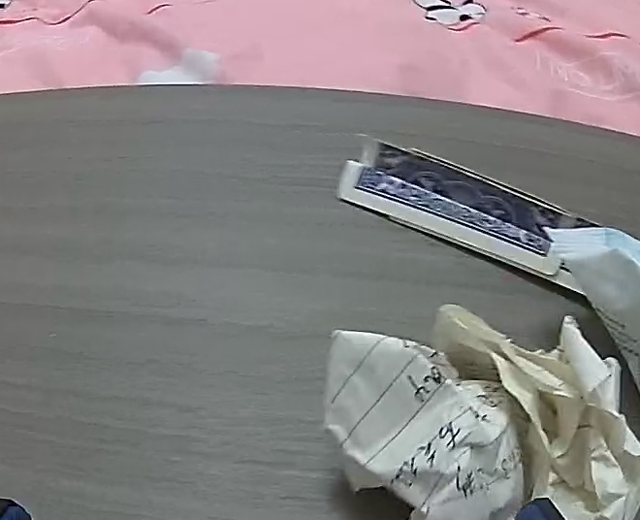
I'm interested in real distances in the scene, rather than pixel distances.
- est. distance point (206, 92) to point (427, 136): 11 centimetres
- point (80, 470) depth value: 14 centimetres
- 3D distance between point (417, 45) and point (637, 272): 38 centimetres
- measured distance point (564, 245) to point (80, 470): 15 centimetres
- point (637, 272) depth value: 15 centimetres
